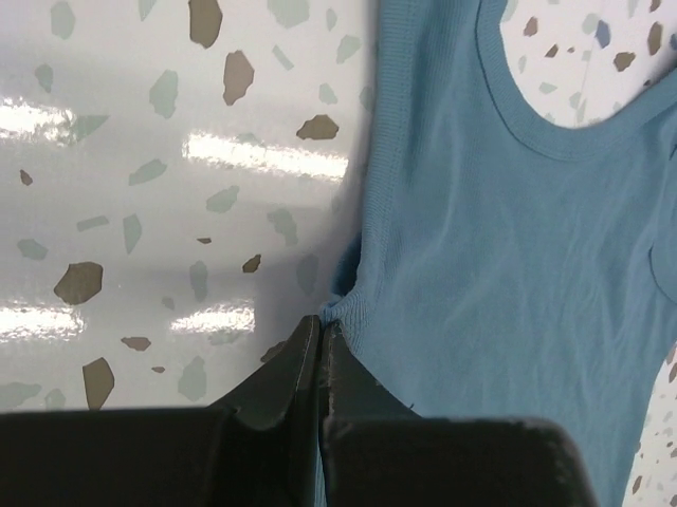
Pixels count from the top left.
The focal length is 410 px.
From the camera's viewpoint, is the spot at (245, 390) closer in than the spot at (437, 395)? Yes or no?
Yes.
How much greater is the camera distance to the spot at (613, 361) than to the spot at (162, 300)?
Approx. 14.8 centimeters.
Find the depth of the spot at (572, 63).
Approx. 23.7 centimeters.
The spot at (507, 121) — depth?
Approx. 22.3 centimeters.
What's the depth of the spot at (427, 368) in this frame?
Approx. 23.5 centimeters.
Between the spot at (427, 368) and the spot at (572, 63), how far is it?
Approx. 19.5 centimeters.
